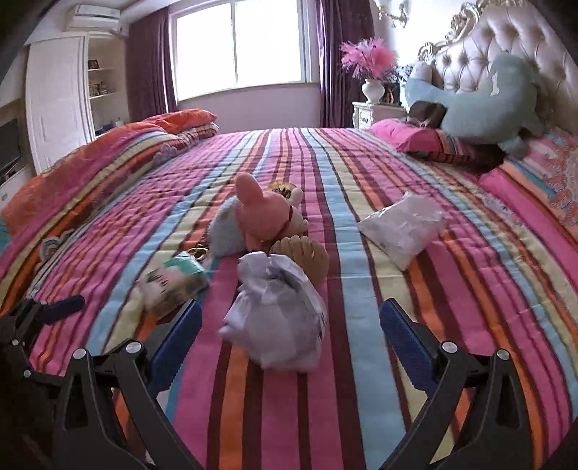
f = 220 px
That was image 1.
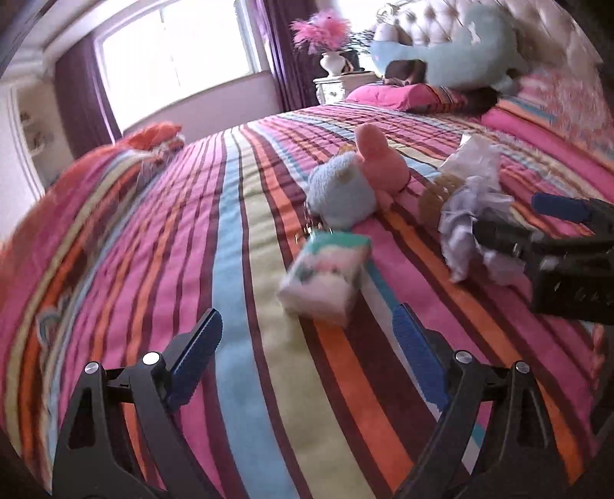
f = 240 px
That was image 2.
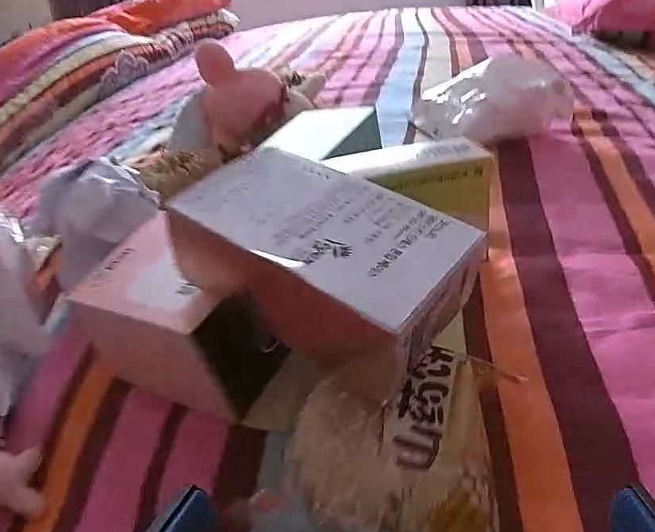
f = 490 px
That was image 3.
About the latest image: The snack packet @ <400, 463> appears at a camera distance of 0.108 metres.
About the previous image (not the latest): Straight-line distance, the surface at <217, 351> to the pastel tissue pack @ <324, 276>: 0.095 metres.
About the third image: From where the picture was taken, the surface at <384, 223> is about 0.123 metres away.
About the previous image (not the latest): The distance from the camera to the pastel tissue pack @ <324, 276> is 0.157 metres.
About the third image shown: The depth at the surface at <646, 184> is 0.248 metres.
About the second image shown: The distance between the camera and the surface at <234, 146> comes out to 0.624 metres.
